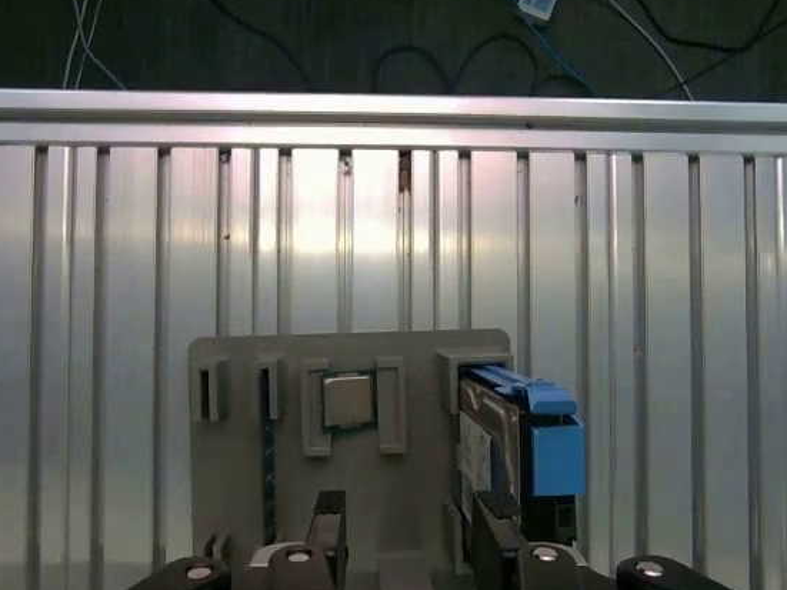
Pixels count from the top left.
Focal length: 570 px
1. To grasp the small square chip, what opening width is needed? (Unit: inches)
1.2
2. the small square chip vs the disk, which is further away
small square chip
